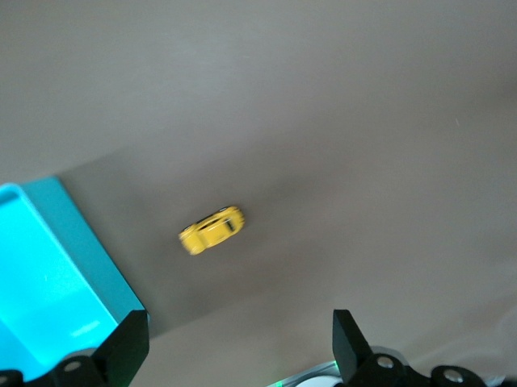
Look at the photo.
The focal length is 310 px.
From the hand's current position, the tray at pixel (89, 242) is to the left.
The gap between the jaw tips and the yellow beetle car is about 34.1 cm.
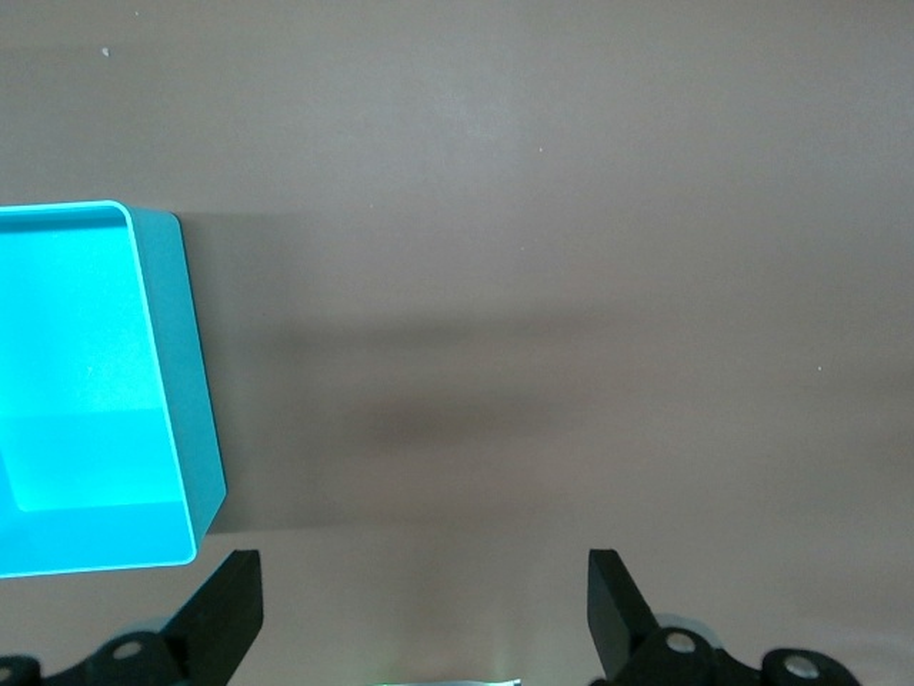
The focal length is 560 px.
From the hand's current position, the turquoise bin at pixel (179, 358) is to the left.
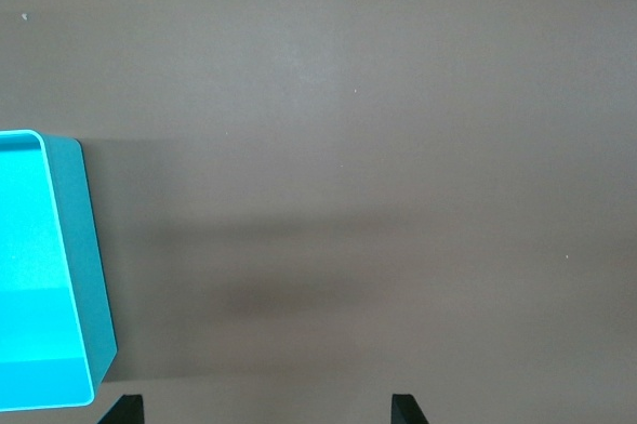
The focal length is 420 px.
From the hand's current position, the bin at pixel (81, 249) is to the left.
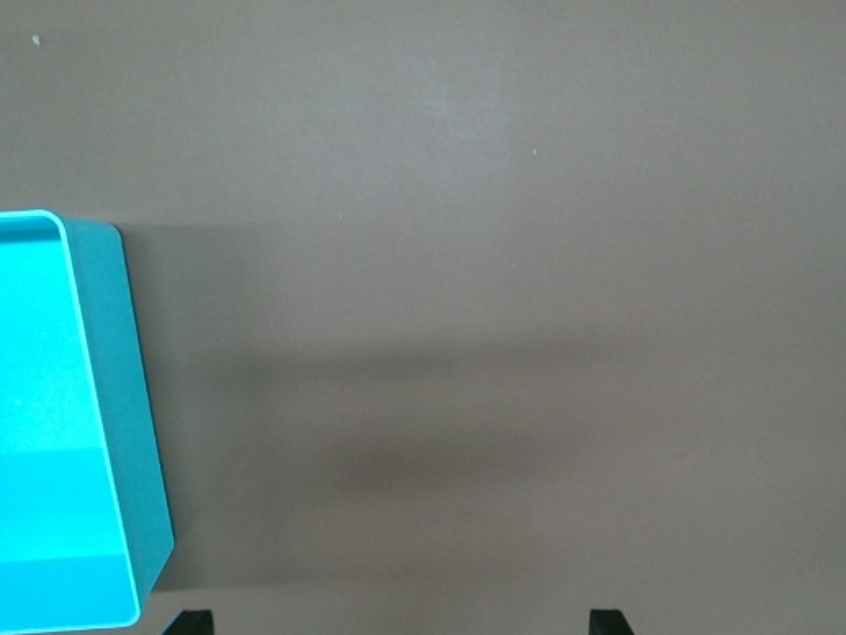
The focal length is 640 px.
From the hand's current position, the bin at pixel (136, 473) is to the left.
